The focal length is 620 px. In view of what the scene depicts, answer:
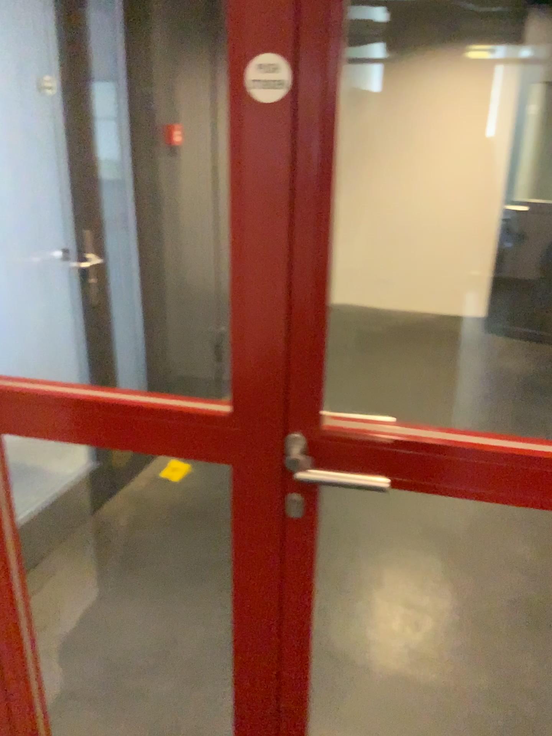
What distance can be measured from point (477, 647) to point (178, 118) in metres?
2.39

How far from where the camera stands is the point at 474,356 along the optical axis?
14.4 ft

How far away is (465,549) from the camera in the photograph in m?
2.44

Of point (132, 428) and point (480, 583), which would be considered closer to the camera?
point (132, 428)

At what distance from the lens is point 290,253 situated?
2.95 feet

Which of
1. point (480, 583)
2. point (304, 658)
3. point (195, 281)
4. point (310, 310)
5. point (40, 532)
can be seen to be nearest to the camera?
point (310, 310)

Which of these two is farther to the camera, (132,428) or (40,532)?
(40,532)

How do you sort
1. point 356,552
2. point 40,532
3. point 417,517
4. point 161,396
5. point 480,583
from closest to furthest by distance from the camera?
point 161,396 → point 40,532 → point 480,583 → point 356,552 → point 417,517

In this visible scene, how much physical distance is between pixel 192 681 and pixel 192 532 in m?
0.73

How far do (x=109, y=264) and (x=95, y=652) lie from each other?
145 cm

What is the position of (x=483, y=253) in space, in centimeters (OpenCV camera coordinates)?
(63, -32, 188)

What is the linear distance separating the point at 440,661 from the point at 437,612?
0.21m

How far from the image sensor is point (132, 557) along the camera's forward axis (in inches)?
92.2

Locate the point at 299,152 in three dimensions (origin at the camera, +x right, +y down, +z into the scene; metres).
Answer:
(0.03, -0.28, 0.84)

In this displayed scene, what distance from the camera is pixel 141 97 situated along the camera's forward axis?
2.68 meters

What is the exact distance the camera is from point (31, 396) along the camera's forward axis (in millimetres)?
1090

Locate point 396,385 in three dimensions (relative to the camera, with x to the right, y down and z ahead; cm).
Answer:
(77, 16, 392)

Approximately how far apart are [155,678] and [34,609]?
0.49m

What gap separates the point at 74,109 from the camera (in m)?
2.21

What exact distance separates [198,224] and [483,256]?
1.41 m

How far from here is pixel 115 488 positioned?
2732mm

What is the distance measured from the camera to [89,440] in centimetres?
110

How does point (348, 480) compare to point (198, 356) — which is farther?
point (198, 356)
